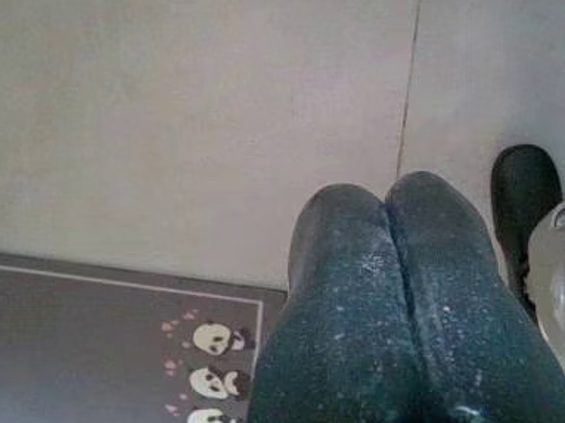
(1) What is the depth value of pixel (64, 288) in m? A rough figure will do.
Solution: 0.70
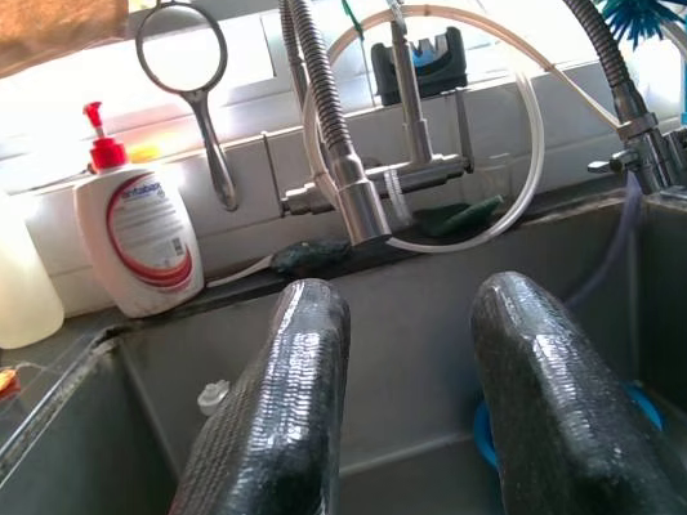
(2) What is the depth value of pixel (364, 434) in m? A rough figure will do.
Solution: 0.53
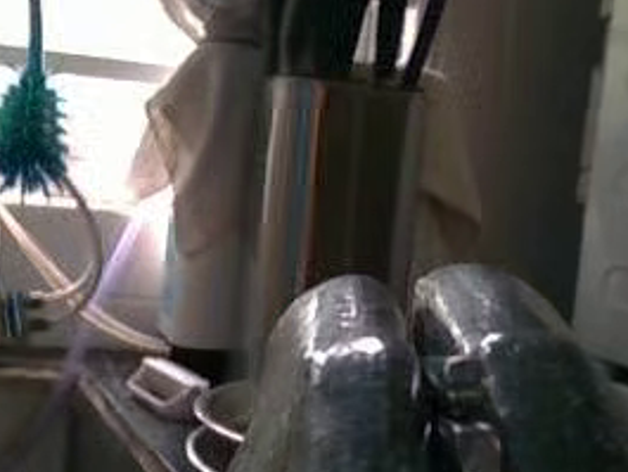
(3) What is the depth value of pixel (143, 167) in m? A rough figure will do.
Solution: 0.79
